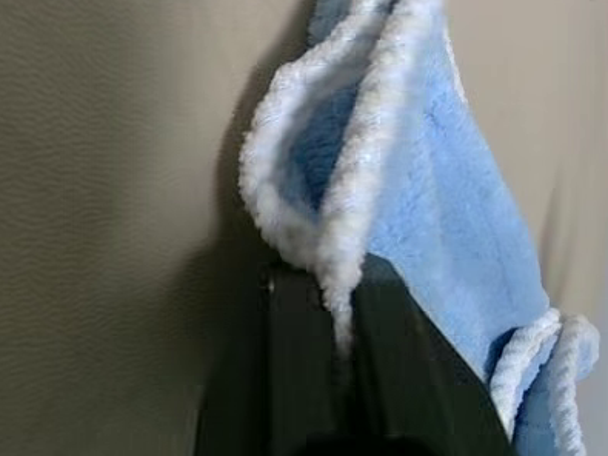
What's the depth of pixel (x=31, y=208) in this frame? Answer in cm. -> 6.5
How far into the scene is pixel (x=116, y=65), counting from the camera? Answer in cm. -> 7.3
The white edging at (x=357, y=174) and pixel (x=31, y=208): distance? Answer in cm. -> 4.0
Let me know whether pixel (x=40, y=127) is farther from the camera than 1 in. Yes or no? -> Yes.
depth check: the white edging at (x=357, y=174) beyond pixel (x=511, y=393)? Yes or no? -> No.
